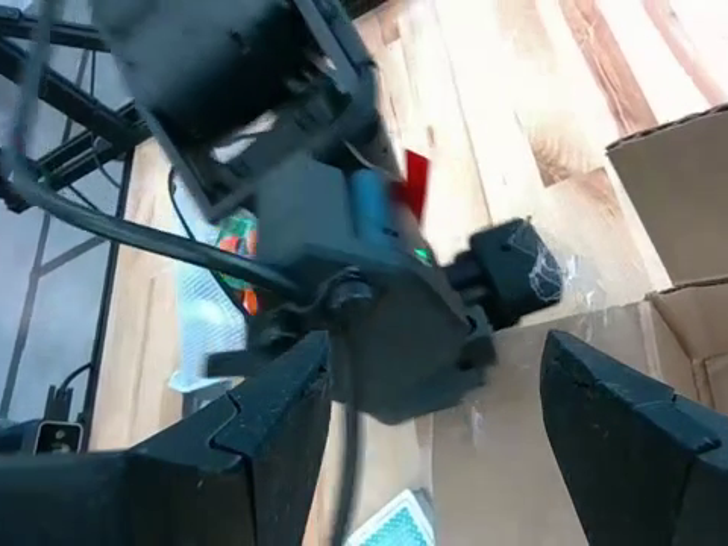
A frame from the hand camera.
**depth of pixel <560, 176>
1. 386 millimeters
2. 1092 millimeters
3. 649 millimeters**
1

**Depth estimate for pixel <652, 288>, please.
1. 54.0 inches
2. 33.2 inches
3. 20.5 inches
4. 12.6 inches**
4

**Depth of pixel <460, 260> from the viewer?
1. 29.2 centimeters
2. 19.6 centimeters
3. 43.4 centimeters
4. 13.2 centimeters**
1

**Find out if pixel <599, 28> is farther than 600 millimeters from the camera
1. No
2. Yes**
1

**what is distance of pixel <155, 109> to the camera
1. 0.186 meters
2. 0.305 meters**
1

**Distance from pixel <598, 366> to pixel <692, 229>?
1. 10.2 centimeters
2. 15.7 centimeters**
2

